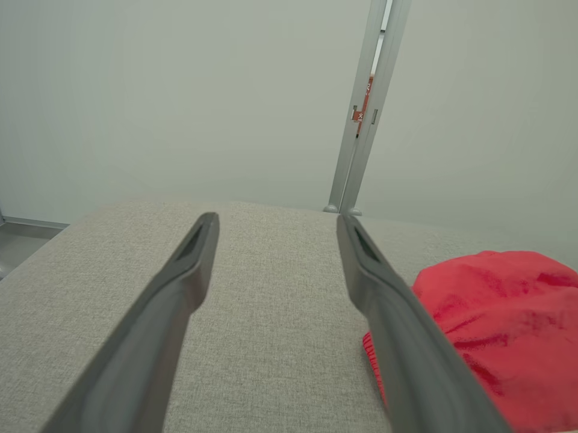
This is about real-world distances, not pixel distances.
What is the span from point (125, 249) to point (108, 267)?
0.035 metres

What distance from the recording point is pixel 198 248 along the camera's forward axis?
3.41 inches

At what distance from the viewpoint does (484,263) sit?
0.283 metres

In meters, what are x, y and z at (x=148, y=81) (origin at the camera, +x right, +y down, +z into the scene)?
(-0.333, -0.322, 0.660)

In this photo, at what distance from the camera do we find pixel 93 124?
70.4 cm

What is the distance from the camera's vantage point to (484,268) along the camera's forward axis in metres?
0.277

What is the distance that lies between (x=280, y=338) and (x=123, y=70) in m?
0.707

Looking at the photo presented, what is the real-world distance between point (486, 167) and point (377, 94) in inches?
13.41

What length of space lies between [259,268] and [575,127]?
85.7cm

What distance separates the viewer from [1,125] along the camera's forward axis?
69.7 cm

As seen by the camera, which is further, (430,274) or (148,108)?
(148,108)

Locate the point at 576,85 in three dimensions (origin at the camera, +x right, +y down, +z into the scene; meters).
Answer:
(0.652, -0.297, 0.667)

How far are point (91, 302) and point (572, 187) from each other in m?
1.072

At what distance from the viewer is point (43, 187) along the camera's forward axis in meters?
0.781

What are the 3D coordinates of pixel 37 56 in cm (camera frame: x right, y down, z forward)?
(-59.9, -38.2, 62.5)

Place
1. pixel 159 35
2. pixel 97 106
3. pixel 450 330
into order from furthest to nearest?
pixel 97 106, pixel 159 35, pixel 450 330

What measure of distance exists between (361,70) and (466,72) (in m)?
0.231

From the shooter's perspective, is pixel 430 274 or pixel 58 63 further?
pixel 58 63

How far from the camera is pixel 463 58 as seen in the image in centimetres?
64.5

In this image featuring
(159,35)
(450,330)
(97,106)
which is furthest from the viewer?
(97,106)

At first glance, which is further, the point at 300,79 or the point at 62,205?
the point at 62,205

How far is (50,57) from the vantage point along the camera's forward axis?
627 millimetres

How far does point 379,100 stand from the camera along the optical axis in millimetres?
689
